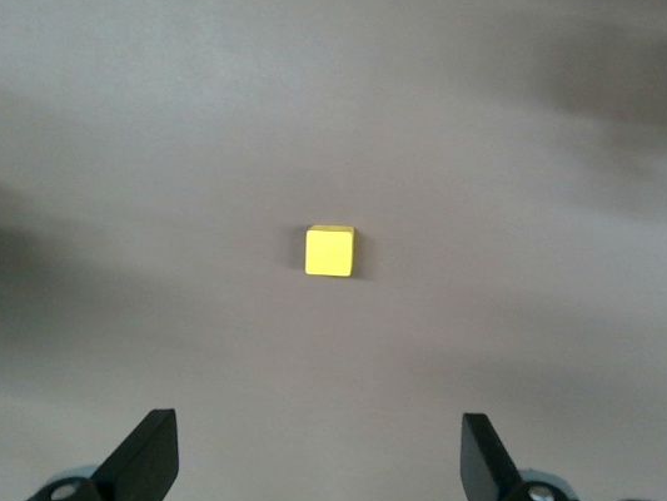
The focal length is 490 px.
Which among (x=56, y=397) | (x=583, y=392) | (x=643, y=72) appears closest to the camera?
(x=643, y=72)

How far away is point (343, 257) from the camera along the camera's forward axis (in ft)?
1.74

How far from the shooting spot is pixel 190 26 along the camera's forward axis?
0.55 m

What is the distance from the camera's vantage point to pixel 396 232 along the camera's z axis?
1.868ft

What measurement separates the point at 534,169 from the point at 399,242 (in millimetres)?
174

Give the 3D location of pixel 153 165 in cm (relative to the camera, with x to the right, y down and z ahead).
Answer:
(-21.4, -10.0, 58.4)

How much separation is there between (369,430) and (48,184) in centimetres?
50.2

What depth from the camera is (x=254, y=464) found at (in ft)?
2.12

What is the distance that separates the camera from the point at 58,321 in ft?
2.08

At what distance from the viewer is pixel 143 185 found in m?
0.59

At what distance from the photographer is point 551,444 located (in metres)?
0.60

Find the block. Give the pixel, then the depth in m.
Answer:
(329, 252), 0.531 m

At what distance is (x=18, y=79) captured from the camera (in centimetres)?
58.1

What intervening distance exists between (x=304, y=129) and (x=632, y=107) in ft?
1.20

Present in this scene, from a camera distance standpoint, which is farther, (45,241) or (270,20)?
(45,241)

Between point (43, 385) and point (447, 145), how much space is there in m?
0.60

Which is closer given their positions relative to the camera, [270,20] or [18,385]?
[270,20]

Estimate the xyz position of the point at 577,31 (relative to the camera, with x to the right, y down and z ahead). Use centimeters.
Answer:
(26.4, -23.7, 50.8)
